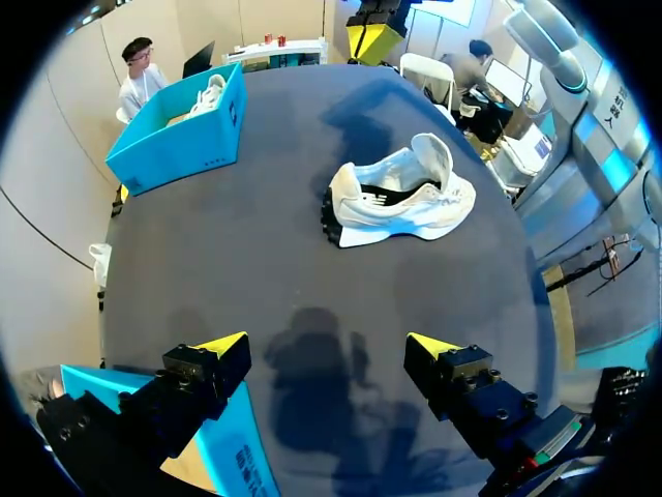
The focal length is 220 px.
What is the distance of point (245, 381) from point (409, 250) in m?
0.32

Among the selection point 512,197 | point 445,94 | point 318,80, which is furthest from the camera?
point 445,94

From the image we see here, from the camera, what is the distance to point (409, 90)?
0.62 m

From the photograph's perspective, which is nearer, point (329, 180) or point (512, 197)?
point (329, 180)

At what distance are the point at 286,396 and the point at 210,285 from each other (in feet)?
0.65

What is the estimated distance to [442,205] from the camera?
30.2 cm

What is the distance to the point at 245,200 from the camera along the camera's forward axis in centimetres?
36.8

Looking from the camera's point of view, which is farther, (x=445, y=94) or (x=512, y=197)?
(x=445, y=94)

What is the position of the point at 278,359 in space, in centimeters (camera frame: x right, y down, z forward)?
(-6.8, 14.3, 26.6)

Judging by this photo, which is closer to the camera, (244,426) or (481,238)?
(244,426)

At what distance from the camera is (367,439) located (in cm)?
22.0

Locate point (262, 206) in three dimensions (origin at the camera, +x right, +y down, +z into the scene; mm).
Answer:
(-116, -82, 364)

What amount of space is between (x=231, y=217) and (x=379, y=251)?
0.841 feet

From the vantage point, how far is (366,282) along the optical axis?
317 mm

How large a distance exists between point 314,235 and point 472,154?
0.51 metres

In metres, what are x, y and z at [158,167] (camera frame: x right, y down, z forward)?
(-0.365, -0.186, 0.336)

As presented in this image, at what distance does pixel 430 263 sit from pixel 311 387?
26.3 cm

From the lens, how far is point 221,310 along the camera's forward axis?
28.8 cm

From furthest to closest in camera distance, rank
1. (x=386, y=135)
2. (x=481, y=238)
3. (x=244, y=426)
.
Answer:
1. (x=386, y=135)
2. (x=481, y=238)
3. (x=244, y=426)

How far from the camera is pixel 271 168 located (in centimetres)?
40.3

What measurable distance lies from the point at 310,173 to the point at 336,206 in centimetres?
15.9

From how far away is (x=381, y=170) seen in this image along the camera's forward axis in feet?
0.99

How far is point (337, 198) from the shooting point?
0.27 meters
